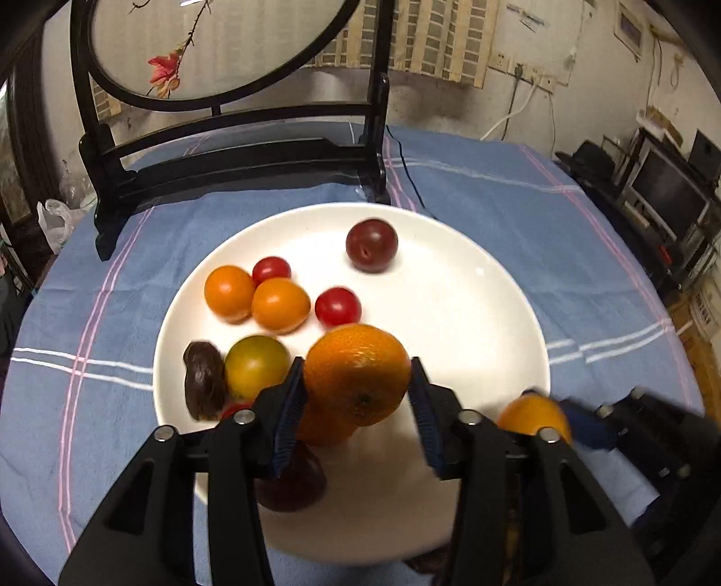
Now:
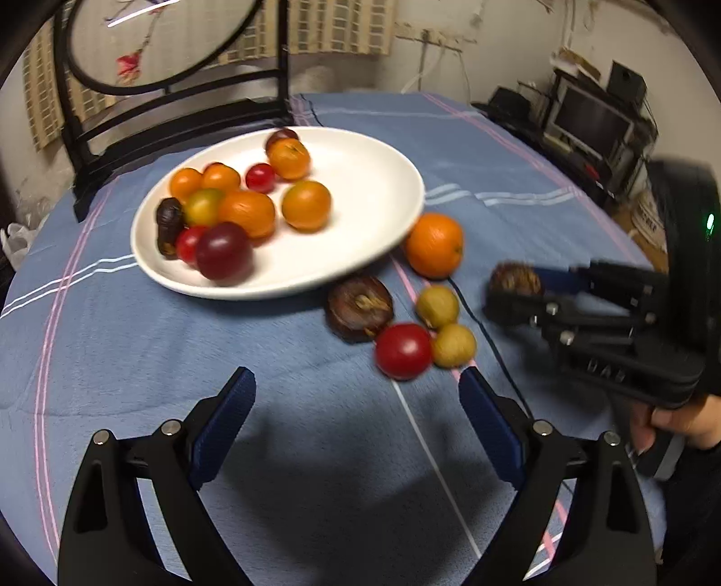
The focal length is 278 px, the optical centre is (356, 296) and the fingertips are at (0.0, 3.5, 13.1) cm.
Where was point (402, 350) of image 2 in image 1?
out of view
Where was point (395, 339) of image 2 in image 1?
out of view
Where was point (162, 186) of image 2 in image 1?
[199, 278]
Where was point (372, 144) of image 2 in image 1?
[486, 264]
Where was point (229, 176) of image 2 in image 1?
[292, 300]
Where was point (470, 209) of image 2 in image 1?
[574, 378]
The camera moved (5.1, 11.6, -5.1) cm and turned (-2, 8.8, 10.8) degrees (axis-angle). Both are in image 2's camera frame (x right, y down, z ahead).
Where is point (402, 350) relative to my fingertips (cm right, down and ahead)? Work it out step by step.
In image 1: out of view, so can't triangulate
Depth ≈ 13.5 cm
Right of the camera = (x - centre x) × depth / focal length = (402 - 356) × 13.5 / 278 = 2.2 cm
Down from the camera = (y - centre y) × depth / focal length = (350 - 296) × 13.5 / 278 = 2.6 cm
From the fingertips = (right, down, depth) - fingertips = (2.2, 2.6, 13.5) - (0.0, 3.5, 13.1) = (2.2, -0.9, 0.4) cm
If I closed now, would that point be between the fingertips? maybe
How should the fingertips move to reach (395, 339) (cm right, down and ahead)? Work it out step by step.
In image 1: out of view, so can't triangulate
Depth ≈ 13.8 cm
Right of the camera = (x - centre x) × depth / focal length = (395 - 356) × 13.8 / 278 = 1.9 cm
Down from the camera = (y - centre y) × depth / focal length = (339 - 296) × 13.8 / 278 = 2.1 cm
From the fingertips = (right, down, depth) - fingertips = (1.9, 2.1, 13.8) - (0.0, 3.5, 13.1) = (1.9, -1.4, 0.7) cm
If I closed now, would that point be between the fingertips? maybe
